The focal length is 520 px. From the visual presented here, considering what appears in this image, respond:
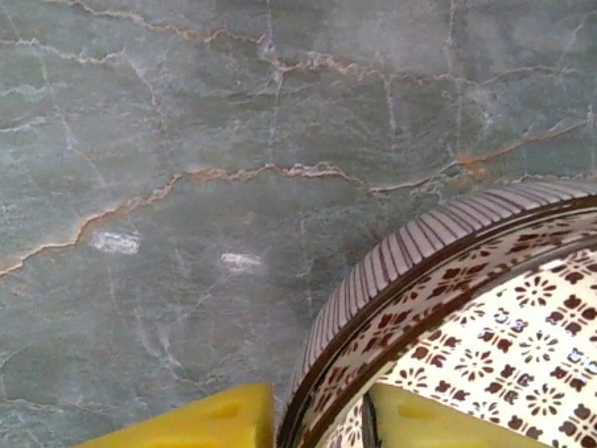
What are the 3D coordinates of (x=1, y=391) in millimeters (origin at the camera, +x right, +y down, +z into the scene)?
(-87, 49, 154)

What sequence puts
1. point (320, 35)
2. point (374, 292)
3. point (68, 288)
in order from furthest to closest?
point (68, 288) > point (320, 35) > point (374, 292)

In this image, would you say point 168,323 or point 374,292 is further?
point 168,323

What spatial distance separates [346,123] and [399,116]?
1.4cm

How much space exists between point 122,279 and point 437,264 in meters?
0.093

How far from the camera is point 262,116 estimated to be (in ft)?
0.423

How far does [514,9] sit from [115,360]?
0.469ft

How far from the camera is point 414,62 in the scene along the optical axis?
127 millimetres

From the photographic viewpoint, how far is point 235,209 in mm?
138

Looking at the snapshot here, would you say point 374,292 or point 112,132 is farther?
point 112,132

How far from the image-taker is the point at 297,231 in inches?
5.59

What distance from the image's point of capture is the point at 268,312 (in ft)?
0.496

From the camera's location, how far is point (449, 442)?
7.0 cm

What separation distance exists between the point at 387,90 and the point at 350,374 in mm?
80

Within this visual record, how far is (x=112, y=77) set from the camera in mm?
123

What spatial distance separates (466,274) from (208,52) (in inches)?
3.23

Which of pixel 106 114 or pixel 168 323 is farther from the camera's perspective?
pixel 168 323

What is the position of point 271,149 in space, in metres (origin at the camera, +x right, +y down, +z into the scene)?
(-0.007, -0.019, 0.132)

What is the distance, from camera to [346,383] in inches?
2.78

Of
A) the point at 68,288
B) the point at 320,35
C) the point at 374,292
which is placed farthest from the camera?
the point at 68,288

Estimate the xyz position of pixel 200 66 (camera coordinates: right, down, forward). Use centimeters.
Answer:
(-2.3, -3.7, 12.3)

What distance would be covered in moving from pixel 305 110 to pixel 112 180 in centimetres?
5.2

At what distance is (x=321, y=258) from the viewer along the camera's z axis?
0.478 feet
